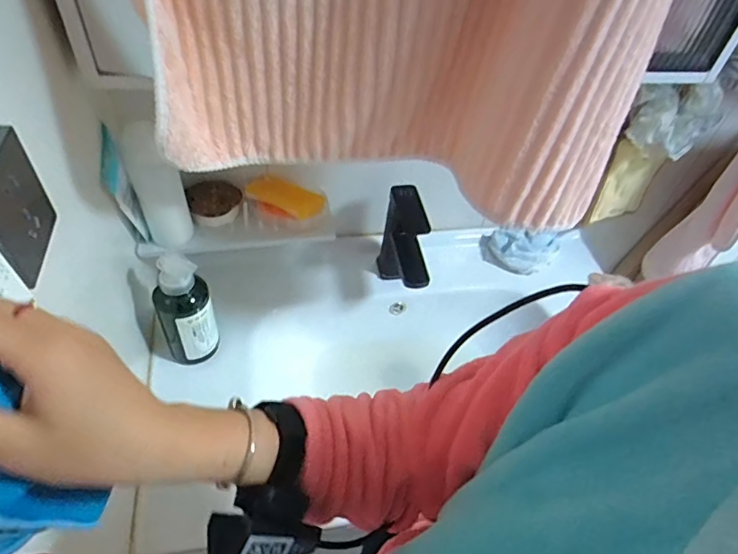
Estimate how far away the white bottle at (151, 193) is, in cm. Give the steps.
Edge pixels: (132, 121), (181, 247)
Real span ~ 17.8 cm
Span in the image = sqrt((181 - 132)**2 + (247 - 121)**2) = 135 px
Focal length ~ 500 px
Depth = focal length * real span / span in the image = 500 * 17.8 / 135 = 65.9 cm
